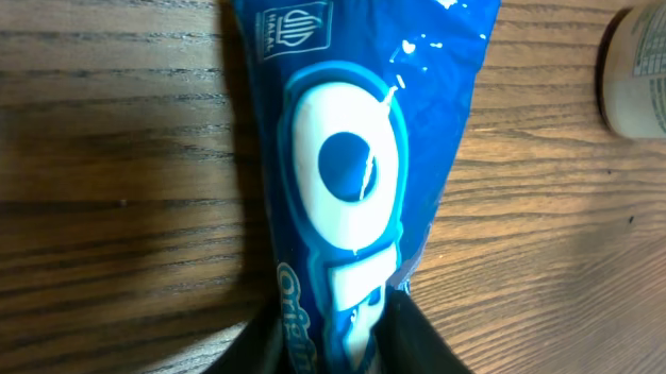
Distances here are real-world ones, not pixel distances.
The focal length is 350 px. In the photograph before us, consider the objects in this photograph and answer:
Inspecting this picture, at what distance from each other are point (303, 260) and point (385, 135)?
0.090ft

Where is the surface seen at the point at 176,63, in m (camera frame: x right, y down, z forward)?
(-0.037, -0.029, 0.082)

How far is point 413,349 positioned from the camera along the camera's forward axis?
6.3 centimetres

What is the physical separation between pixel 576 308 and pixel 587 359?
1.72 inches

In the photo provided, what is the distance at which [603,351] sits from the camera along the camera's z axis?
8.50 inches

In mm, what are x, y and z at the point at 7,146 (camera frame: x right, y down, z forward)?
(-66, -8, 70)

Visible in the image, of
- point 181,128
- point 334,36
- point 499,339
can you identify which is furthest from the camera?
point 499,339

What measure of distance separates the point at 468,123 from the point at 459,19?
0.069 metres

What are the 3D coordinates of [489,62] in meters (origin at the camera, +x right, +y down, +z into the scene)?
(0.060, -0.048, 0.131)

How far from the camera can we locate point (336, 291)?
6.4 cm

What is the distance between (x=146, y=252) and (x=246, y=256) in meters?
0.025

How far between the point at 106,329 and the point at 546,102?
0.179 meters

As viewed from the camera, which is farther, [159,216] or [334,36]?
[159,216]

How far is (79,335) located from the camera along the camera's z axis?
0.080 meters

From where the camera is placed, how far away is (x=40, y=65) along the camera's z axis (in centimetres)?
7.0

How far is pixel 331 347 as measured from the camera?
6.5cm

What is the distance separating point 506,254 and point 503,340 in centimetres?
4.4

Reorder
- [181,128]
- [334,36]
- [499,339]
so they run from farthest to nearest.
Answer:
[499,339]
[181,128]
[334,36]

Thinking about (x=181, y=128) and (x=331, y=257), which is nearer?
(x=331, y=257)

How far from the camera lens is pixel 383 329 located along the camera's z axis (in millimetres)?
73

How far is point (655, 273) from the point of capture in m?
0.237

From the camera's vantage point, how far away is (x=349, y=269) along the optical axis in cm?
6.4
